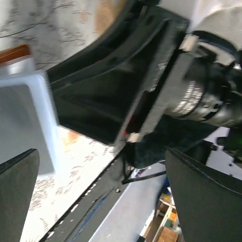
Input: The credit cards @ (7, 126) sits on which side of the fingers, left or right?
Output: The credit cards @ (7, 126)? left.
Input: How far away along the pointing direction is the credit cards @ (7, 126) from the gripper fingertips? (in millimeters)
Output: 17 mm ahead.
